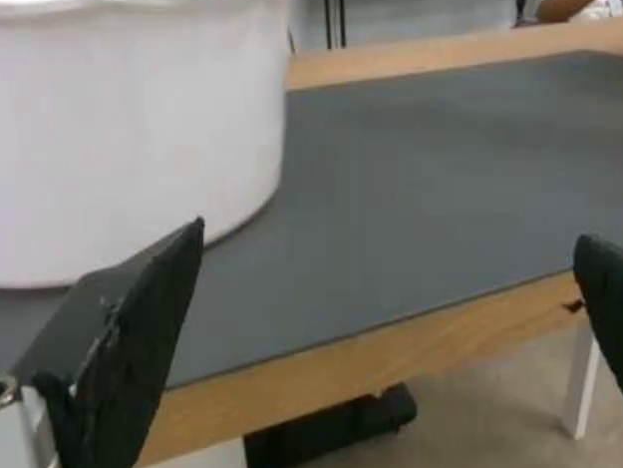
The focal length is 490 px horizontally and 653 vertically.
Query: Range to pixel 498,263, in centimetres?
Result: Approximately 24.7 centimetres.
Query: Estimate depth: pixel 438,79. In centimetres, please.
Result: Approximately 57.1 centimetres.
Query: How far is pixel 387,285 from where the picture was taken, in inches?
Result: Approximately 9.3 inches.
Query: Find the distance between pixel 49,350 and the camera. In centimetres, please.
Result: Approximately 8.7 centimetres.
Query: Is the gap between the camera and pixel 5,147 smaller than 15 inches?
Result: Yes.
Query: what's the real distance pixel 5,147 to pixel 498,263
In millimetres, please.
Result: Approximately 235 millimetres.
